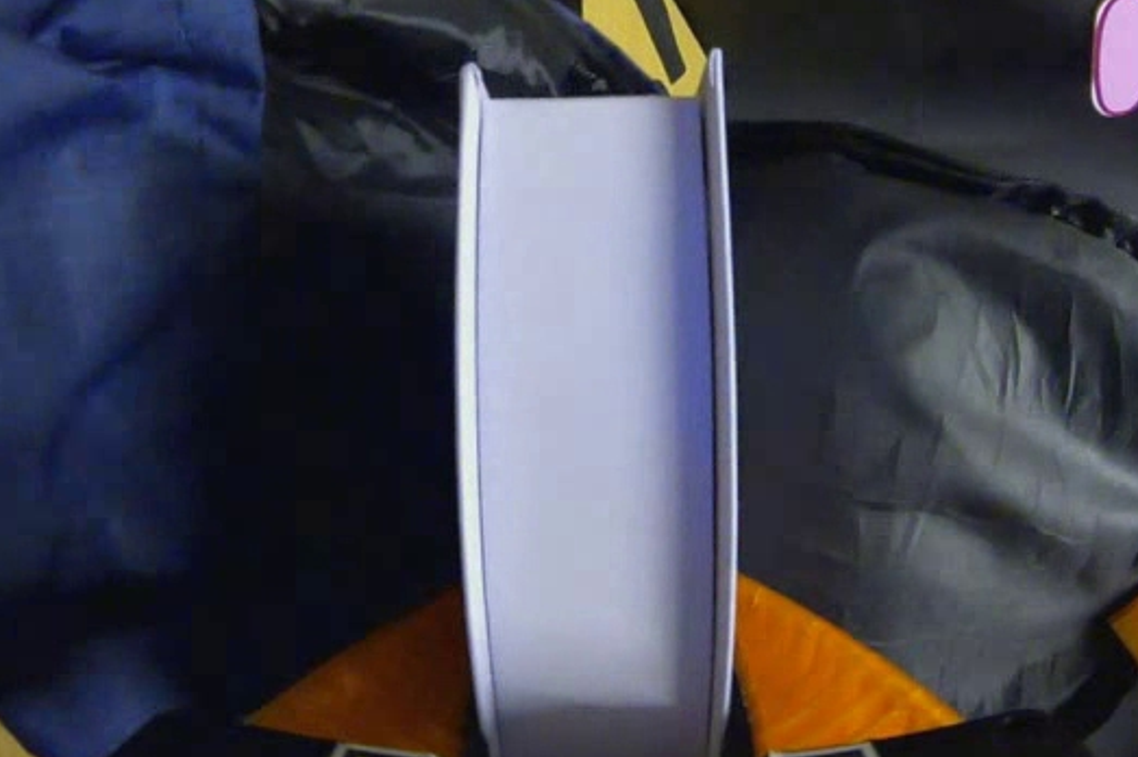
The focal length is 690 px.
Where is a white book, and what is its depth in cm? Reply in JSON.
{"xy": [595, 270], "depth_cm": 9.8}
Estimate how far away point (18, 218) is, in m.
0.09
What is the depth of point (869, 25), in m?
0.49
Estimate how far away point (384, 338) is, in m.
0.16
